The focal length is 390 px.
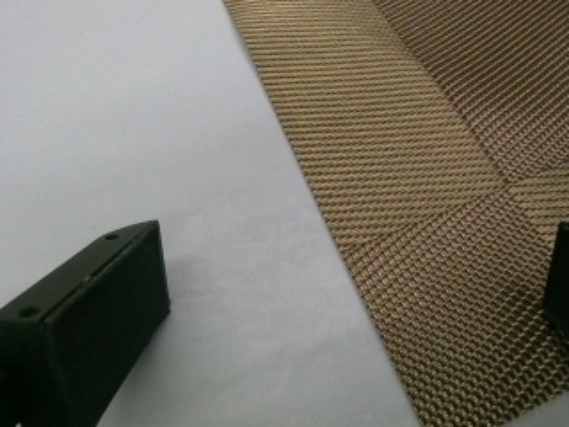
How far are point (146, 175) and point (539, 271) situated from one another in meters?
0.111

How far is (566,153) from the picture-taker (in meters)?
0.109

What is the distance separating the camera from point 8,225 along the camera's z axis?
11.2 centimetres

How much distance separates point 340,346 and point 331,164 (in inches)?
2.00

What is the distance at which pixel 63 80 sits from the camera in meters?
0.135

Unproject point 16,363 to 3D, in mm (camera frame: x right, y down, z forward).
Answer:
(-37, 21, 57)

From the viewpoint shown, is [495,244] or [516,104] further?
[516,104]

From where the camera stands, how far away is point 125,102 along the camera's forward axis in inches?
5.06

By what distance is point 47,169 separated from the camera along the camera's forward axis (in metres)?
0.119

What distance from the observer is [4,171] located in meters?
0.120

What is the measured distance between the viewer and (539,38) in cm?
13.0

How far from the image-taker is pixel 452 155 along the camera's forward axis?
0.364ft

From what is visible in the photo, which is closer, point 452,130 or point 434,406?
point 434,406

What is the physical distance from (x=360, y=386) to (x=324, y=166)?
0.059 meters

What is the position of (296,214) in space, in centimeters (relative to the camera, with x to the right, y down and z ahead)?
(0.3, 0.0, 10.6)

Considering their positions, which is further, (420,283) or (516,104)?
(516,104)

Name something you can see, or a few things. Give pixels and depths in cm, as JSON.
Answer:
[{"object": "pale blue table", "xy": [77, 116], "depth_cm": 12.7}]

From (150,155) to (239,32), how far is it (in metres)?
0.057
